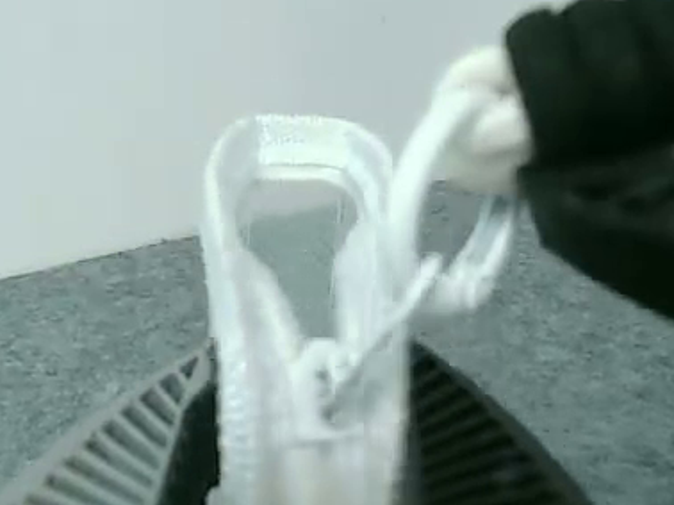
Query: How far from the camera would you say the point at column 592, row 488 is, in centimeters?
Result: 32.3 centimeters
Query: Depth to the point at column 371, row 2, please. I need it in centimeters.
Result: 51.2 centimeters
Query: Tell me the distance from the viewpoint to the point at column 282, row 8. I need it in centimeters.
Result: 49.2 centimeters
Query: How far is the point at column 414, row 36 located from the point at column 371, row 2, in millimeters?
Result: 42 millimeters
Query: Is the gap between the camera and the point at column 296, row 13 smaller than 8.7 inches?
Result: No
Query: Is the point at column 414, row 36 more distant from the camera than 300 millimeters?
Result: Yes
